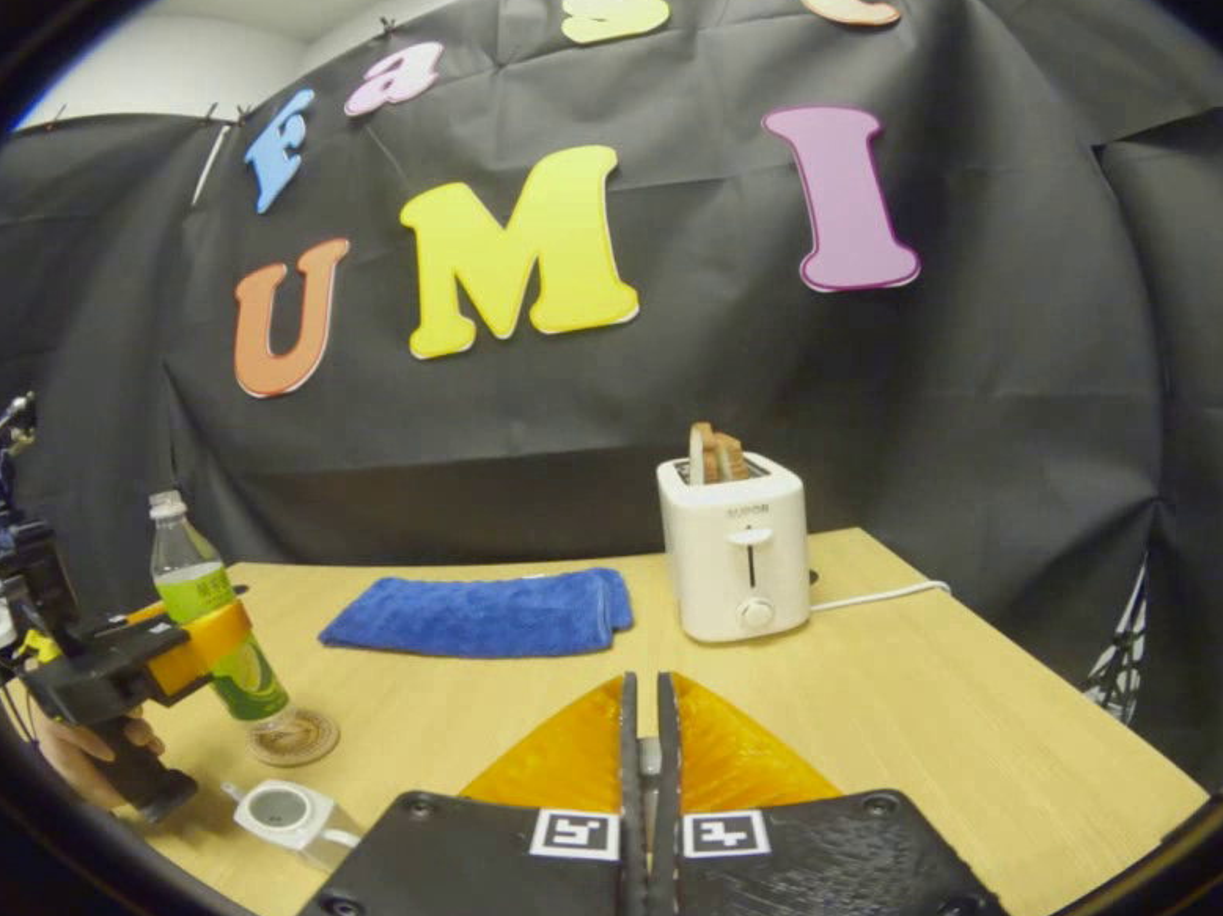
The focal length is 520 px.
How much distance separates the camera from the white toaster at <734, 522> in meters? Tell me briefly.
Around 0.398 m.
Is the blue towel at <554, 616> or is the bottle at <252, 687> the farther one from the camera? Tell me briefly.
The blue towel.
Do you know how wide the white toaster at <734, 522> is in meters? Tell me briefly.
Just about 0.113 m.
